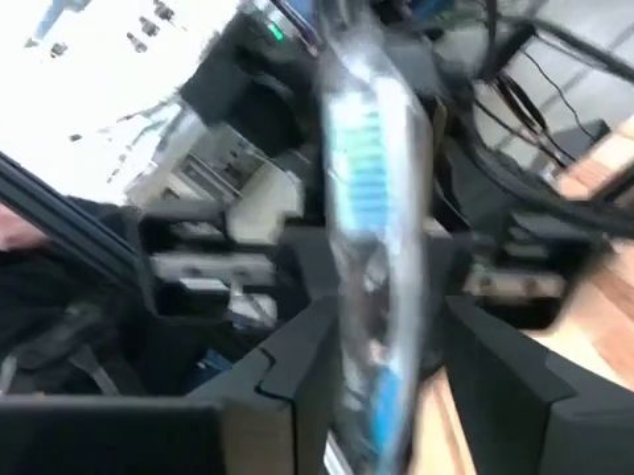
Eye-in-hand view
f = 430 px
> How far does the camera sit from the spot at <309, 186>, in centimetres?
~17.6 centimetres
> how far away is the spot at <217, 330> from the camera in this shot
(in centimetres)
~53.1 centimetres
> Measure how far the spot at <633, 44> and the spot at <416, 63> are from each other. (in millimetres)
~2877 millimetres
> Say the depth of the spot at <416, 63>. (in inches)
~6.0 inches
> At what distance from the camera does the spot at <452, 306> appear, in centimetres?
~9.5 centimetres
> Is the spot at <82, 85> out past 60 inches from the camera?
yes
